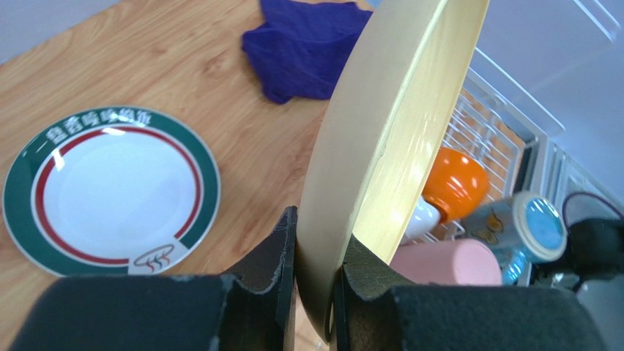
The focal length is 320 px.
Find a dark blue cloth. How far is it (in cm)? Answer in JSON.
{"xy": [297, 47], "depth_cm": 50.3}
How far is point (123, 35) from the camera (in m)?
0.42
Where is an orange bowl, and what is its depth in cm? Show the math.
Pixel: (458, 183)
Edges: (442, 222), (468, 157)
Apparent size = sqrt((468 - 442)**2 + (222 - 157)**2) = 70 px
Real size ~ 8.2 cm
Depth = focal length * real size / apparent size = 320 * 8.2 / 70 = 37.5 cm
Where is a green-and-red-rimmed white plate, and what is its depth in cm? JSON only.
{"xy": [111, 197], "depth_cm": 34.1}
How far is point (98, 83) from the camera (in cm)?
38.6
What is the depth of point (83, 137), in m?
0.35
